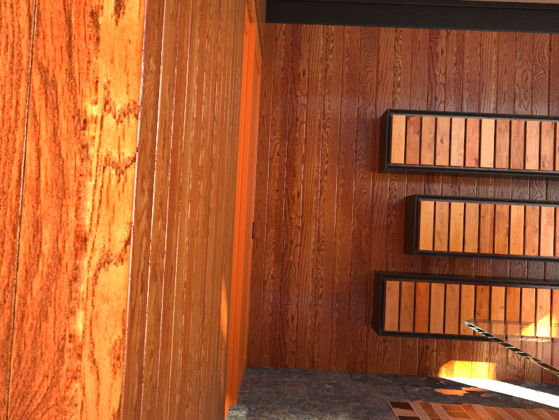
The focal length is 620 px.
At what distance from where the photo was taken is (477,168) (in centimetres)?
398

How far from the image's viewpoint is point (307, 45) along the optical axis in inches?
169

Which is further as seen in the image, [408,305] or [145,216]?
[408,305]

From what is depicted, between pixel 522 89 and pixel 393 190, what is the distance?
44.4 inches

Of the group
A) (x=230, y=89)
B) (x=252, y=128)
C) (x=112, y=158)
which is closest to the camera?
(x=112, y=158)

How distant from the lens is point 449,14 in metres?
4.29

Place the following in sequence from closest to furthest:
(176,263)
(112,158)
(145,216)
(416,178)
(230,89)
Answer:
(112,158) → (145,216) → (176,263) → (230,89) → (416,178)

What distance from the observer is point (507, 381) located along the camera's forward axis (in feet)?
13.8

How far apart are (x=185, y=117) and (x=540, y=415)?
10.0 ft

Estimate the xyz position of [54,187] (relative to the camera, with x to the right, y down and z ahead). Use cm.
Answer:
(-30, -3, 83)

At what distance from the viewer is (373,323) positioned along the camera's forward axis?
166 inches

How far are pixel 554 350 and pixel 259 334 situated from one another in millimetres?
2604

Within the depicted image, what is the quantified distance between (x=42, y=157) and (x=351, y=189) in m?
3.54

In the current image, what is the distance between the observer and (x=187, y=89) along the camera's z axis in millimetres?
1196

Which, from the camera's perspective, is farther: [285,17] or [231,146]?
[285,17]

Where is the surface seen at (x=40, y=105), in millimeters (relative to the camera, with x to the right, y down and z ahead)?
(-324, -142, 829)

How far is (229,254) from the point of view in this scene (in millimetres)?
2309

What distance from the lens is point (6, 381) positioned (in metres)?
0.82

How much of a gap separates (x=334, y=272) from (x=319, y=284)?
0.44ft

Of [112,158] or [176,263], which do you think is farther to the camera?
[176,263]

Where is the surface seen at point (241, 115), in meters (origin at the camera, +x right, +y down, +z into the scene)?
(-0.20, -0.50, 3.24)

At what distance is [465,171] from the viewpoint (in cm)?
397

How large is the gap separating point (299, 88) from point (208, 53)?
2876 mm
